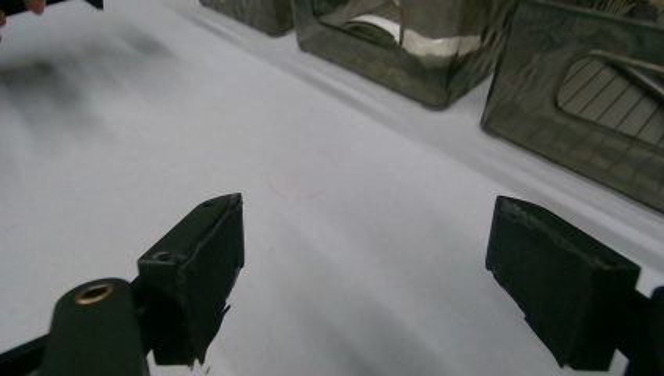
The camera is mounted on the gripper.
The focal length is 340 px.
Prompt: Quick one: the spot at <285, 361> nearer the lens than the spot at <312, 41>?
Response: Yes

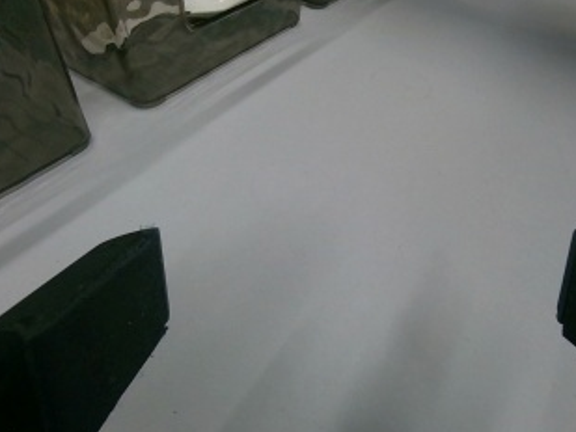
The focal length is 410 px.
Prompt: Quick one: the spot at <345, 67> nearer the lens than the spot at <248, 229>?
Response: No

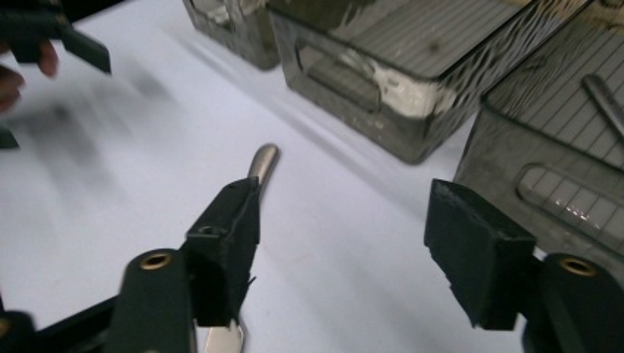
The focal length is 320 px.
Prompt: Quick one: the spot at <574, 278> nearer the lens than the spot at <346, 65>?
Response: Yes

